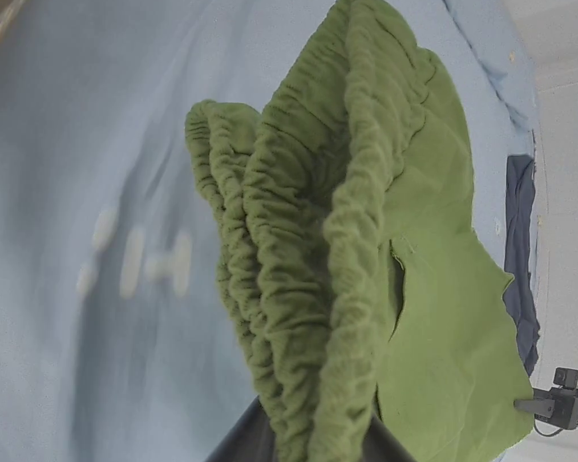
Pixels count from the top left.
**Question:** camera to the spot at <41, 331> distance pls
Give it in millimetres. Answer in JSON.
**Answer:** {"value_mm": 86}

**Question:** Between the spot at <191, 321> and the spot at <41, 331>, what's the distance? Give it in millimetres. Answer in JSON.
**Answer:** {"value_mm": 61}

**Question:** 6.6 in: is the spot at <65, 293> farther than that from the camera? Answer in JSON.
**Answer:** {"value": false}

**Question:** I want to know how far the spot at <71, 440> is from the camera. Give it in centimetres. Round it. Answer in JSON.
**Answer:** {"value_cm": 9}

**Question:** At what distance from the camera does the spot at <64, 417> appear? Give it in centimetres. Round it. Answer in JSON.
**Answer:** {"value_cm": 9}

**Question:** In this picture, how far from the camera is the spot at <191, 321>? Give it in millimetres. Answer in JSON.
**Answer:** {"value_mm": 124}

